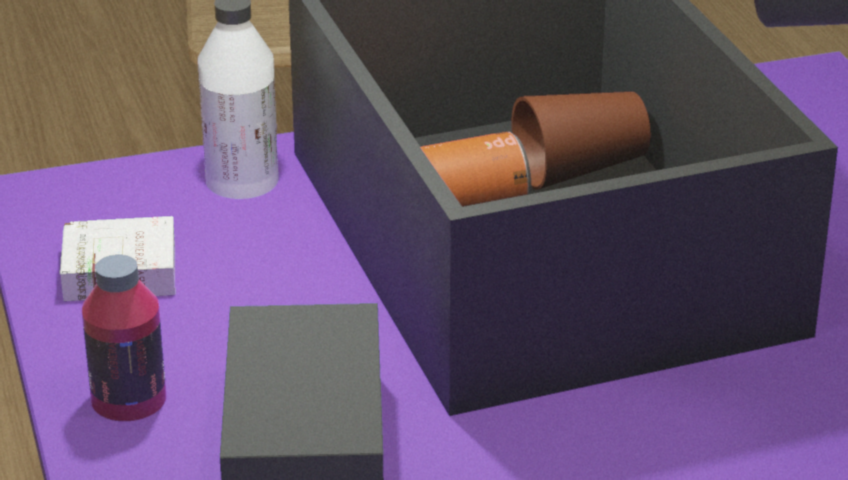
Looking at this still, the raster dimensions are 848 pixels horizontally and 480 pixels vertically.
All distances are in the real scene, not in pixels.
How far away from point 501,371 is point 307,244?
26.8 cm

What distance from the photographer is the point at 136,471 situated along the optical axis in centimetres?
150.4

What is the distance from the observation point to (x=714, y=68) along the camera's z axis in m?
1.695

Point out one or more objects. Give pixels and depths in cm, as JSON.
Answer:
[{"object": "box", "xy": [302, 393], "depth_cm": 146.6}]

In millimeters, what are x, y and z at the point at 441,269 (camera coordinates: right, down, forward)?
(12, 21, 1508)

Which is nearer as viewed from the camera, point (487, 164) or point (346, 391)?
point (346, 391)

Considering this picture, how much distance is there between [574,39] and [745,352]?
15.53 inches

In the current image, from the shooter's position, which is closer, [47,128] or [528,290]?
[528,290]

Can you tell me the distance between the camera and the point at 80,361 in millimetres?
1615

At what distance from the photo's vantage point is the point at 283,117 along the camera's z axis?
3.566 m

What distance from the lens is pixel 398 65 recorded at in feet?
6.061

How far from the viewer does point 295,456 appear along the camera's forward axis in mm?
1410

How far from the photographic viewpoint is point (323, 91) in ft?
5.695

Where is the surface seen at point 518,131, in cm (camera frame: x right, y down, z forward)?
(8.2, -9.4, 183.9)

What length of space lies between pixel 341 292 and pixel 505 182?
16.8 cm

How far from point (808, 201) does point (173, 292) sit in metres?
0.501

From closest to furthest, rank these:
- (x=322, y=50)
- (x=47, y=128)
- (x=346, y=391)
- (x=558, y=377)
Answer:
(x=346, y=391), (x=558, y=377), (x=322, y=50), (x=47, y=128)

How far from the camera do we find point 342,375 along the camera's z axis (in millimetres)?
1484
